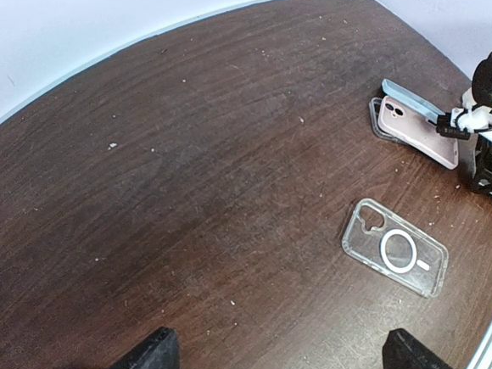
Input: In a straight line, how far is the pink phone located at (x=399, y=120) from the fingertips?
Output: about 40.1 centimetres
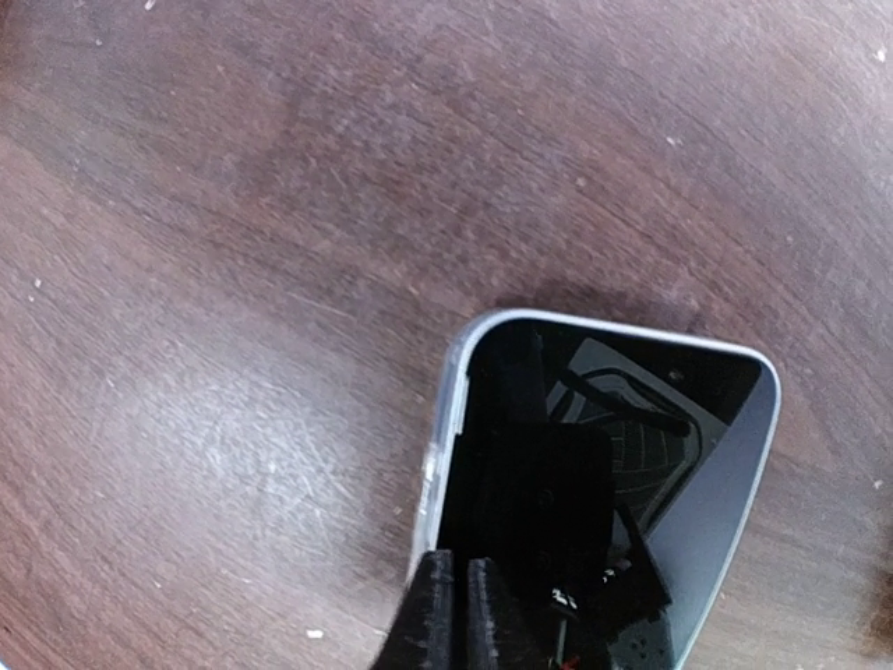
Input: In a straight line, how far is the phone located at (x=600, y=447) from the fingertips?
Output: about 4.2 centimetres
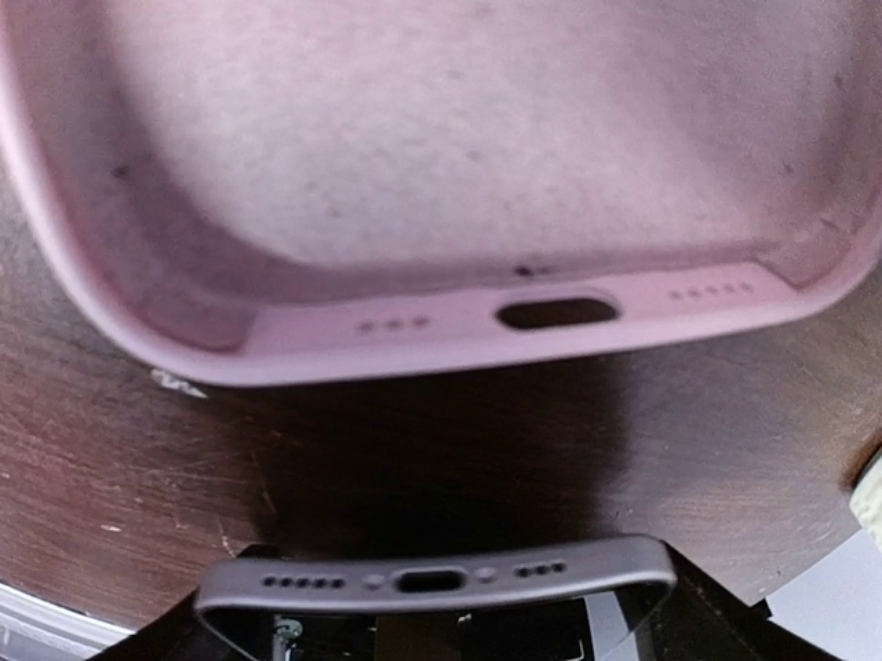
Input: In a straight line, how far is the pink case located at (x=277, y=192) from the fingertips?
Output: about 8.6 centimetres
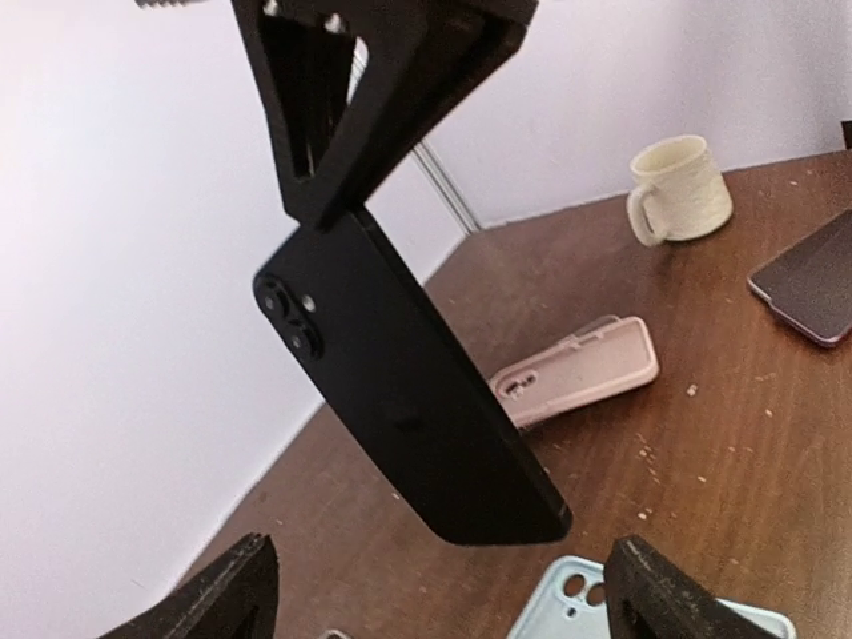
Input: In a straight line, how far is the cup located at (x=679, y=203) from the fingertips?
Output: about 43.6 centimetres
